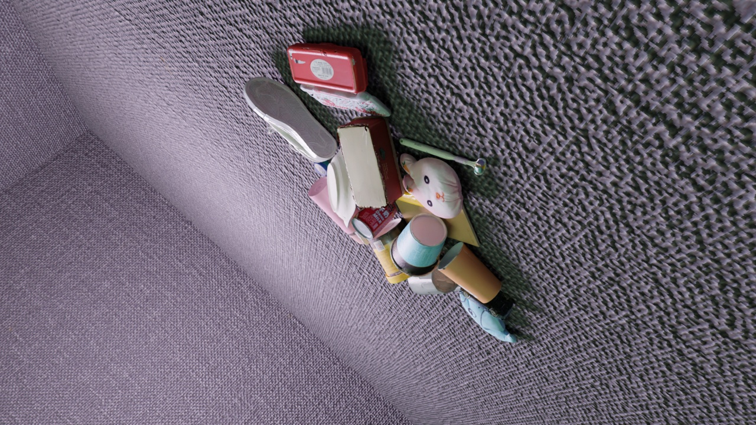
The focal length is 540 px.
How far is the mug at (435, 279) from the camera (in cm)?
126.4
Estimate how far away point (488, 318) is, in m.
1.230
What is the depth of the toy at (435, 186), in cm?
100.9
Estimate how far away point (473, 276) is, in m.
1.096
